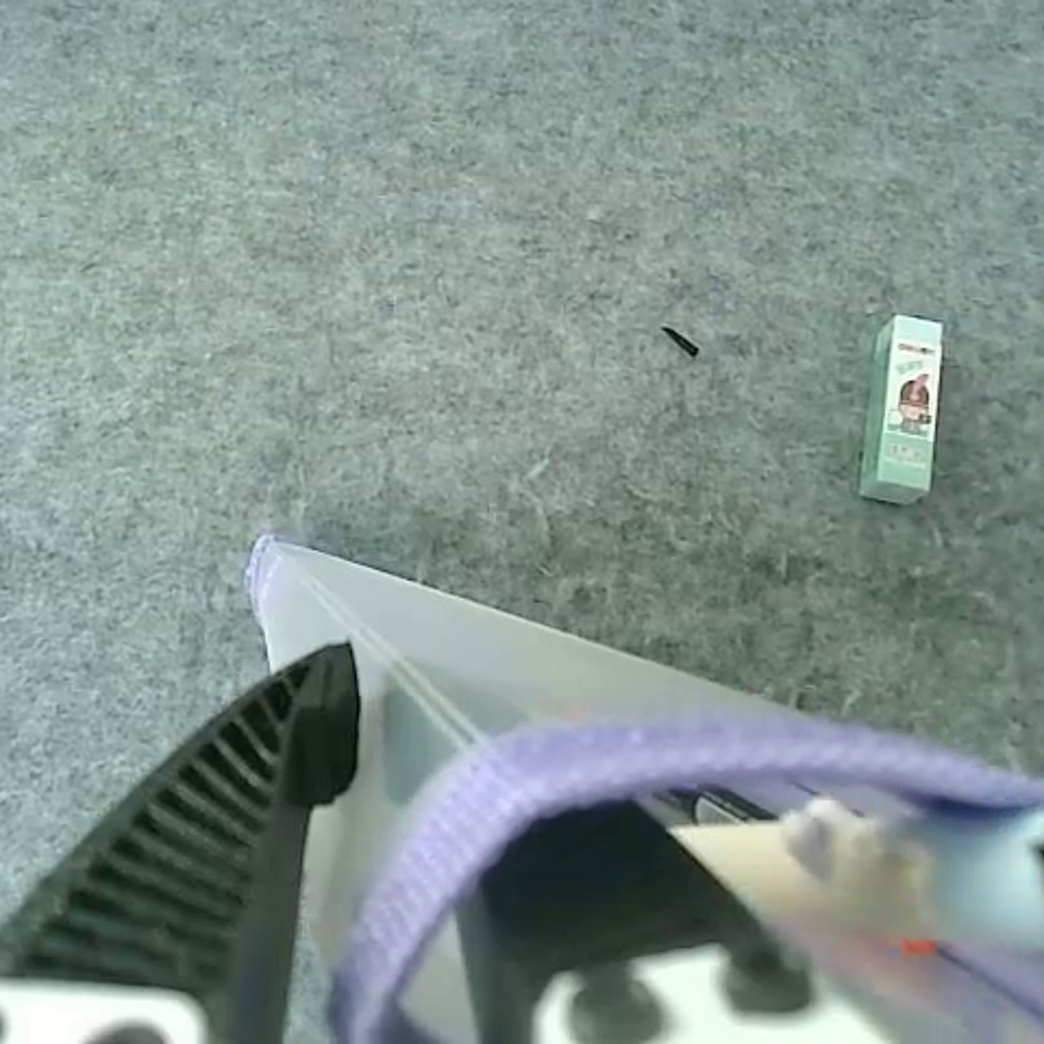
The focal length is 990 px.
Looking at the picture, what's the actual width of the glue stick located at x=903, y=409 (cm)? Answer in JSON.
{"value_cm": 1.9}

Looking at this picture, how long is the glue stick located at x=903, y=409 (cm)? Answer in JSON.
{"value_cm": 5.3}

